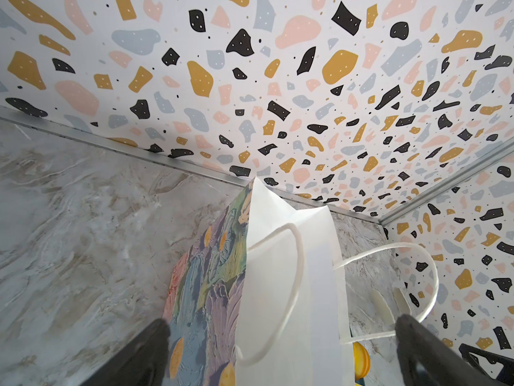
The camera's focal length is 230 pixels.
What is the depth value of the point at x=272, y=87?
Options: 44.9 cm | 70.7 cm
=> 44.9 cm
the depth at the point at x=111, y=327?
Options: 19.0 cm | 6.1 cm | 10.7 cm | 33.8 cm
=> 33.8 cm
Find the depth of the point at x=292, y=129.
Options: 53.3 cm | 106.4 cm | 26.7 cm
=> 53.3 cm
